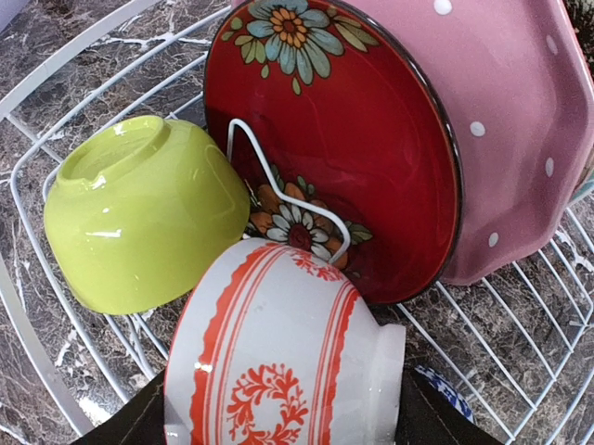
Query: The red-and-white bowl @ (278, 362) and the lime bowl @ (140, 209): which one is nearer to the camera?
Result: red-and-white bowl
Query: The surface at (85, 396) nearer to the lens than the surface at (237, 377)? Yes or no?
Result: no
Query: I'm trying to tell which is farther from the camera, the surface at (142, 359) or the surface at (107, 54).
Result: surface at (107, 54)
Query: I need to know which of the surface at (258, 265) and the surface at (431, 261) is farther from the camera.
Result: surface at (431, 261)
